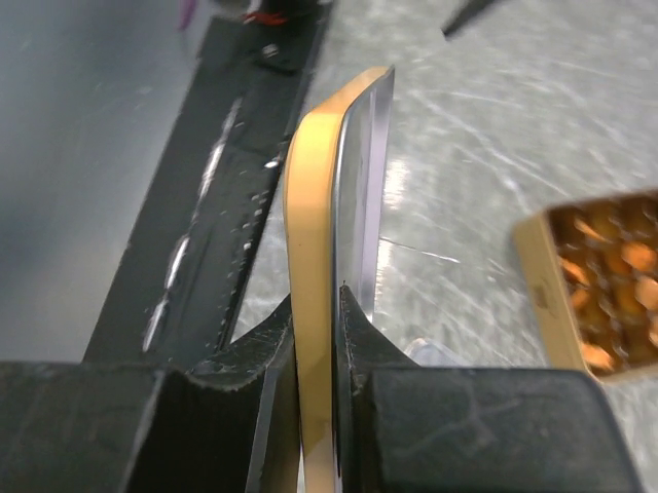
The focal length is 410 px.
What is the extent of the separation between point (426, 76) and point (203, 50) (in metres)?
0.271

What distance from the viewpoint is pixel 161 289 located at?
1.302 feet

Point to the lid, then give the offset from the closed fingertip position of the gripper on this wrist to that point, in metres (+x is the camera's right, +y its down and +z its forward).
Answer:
(321, 205), offset (0.002, -0.026, -0.071)

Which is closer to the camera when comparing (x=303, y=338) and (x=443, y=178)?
(x=303, y=338)

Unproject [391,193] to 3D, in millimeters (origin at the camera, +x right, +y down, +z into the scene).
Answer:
(62, -58, 459)

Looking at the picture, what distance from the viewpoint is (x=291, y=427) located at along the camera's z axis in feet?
0.321

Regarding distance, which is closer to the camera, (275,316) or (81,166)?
(275,316)

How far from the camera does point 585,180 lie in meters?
0.500

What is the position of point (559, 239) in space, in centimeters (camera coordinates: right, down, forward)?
(24.2, -0.5, 43.6)

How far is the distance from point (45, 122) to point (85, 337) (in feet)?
0.761

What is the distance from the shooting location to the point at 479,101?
507 mm

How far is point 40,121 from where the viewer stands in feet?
1.383

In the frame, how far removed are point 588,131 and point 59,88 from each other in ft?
2.079

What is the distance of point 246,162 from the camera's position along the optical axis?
0.442 m

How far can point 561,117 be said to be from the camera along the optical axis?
0.518 meters

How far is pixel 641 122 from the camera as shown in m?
0.535

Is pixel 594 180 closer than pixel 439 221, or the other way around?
pixel 439 221

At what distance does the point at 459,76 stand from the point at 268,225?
0.310 meters
